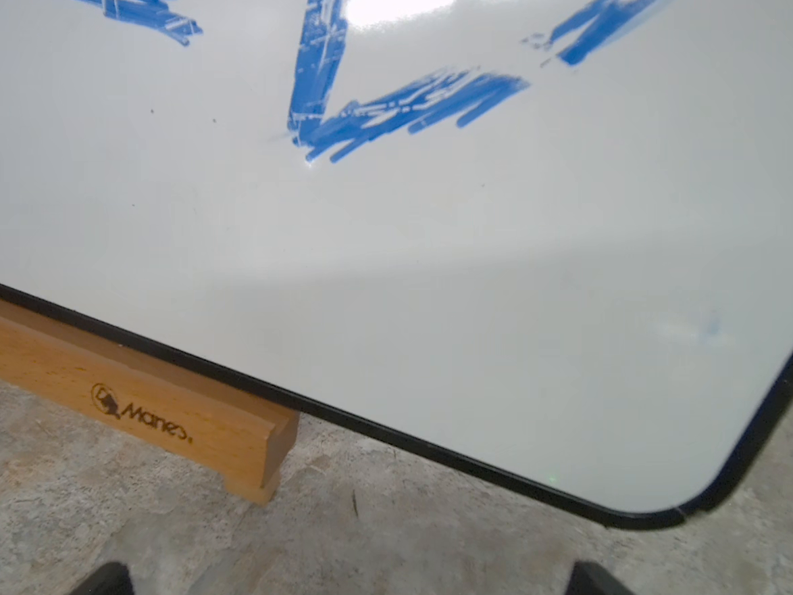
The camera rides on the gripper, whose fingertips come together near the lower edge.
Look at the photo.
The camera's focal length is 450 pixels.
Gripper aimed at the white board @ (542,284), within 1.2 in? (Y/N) N
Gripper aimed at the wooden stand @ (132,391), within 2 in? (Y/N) N
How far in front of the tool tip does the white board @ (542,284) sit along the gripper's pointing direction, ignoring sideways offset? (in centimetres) around 4.8 cm
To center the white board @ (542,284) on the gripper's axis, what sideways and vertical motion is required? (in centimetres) right: 4.7 cm, up: 4.5 cm
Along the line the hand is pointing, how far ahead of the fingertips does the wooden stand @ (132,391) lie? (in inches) around 2.2 in
